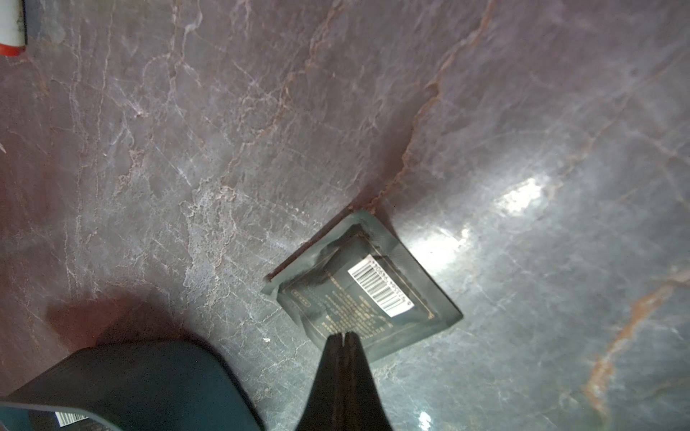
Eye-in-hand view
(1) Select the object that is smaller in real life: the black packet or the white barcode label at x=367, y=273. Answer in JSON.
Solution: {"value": "white barcode label"}
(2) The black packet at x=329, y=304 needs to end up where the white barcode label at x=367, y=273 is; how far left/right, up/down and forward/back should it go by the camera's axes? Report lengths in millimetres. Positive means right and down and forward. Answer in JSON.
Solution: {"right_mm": 21, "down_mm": -22, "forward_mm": -17}
